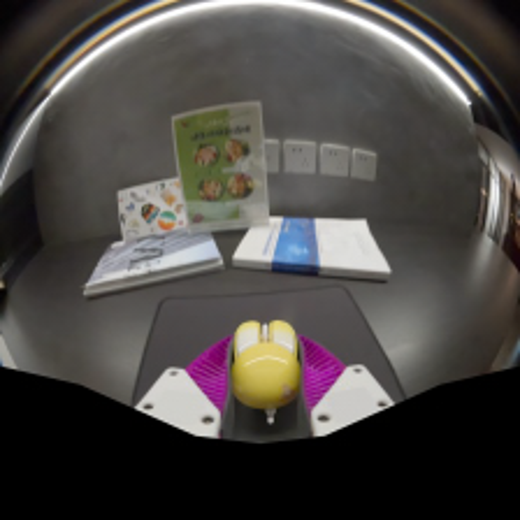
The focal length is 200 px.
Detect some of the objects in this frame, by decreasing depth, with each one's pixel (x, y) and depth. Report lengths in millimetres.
1. white illustrated card: [156, 207], 504 mm
2. white wall socket: [365, 163], 503 mm
3. white wall socket: [335, 159], 498 mm
4. white wall socket: [298, 156], 495 mm
5. white wall socket: [272, 147], 481 mm
6. green menu sign: [221, 163], 431 mm
7. white blue book: [179, 254], 405 mm
8. white blue book: [321, 247], 398 mm
9. black mouse pad: [182, 328], 246 mm

